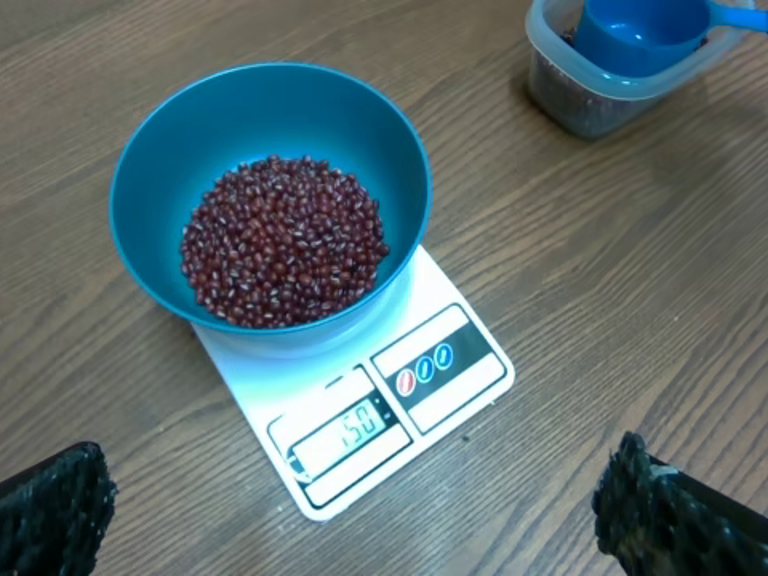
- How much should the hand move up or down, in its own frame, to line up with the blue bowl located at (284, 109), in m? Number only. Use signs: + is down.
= -0.031
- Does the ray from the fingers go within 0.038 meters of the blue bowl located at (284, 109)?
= Nope
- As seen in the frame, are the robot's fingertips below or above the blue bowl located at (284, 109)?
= Below
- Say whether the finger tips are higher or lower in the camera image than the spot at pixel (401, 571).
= Higher
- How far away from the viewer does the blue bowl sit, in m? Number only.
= 0.325
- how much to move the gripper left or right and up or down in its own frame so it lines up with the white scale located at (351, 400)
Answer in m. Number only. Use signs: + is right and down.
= (-0.008, 0.122)
